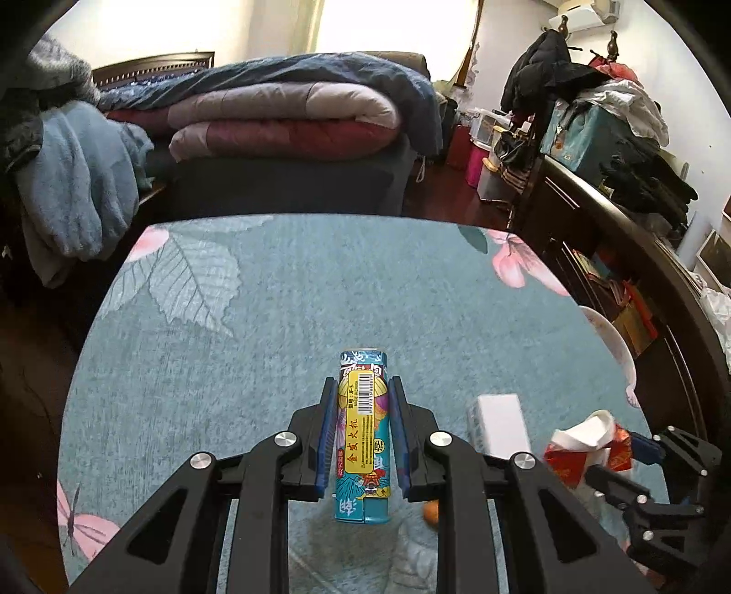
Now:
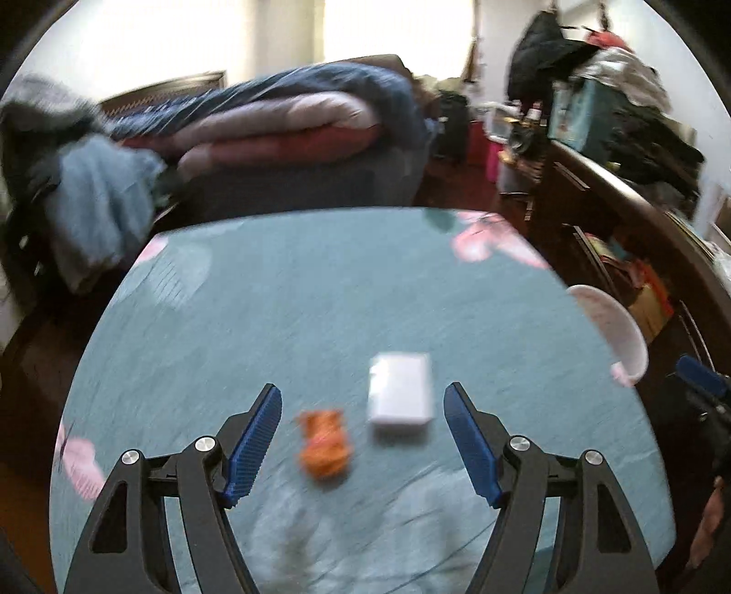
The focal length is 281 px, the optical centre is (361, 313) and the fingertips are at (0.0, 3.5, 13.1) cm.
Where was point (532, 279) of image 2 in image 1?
[563, 307]
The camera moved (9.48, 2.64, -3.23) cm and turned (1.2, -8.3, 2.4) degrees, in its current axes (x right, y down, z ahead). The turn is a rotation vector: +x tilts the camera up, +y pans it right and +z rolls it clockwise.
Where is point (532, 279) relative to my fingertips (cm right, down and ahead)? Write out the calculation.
Match in image 1: (563, 307)
Lens distortion: too large to triangulate
Depth ≈ 28.7 cm
Right of the camera ≈ 20.5 cm
Down from the camera ≈ -4.1 cm
From the fingertips = (right, down, depth) - fingertips = (20.5, -4.1, 28.7) - (0.0, 3.5, 13.1) = (20.5, -7.6, 15.6) cm
Between the fingers? no
